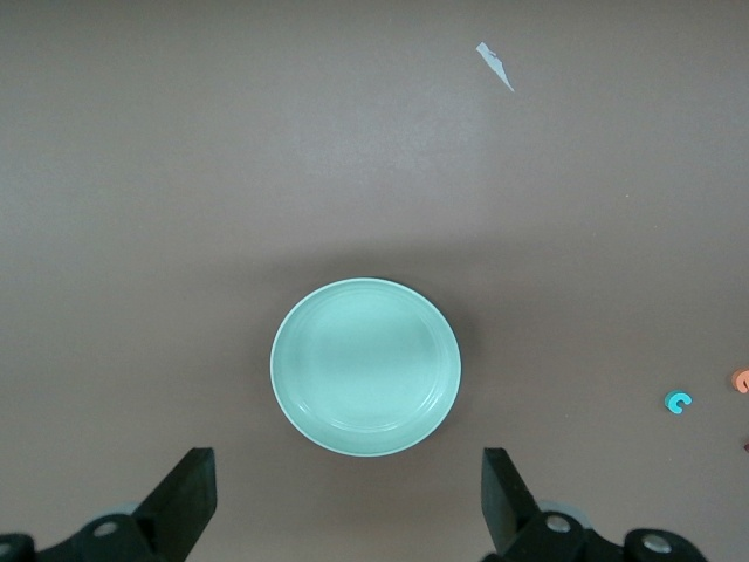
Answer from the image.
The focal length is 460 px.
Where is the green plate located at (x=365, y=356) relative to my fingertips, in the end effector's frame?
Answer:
0.1 inches left / 1.6 inches down / 12.6 inches forward
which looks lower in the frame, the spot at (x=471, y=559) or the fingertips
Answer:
the spot at (x=471, y=559)
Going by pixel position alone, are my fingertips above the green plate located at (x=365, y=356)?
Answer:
no
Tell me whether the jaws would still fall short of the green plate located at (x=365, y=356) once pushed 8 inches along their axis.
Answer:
yes
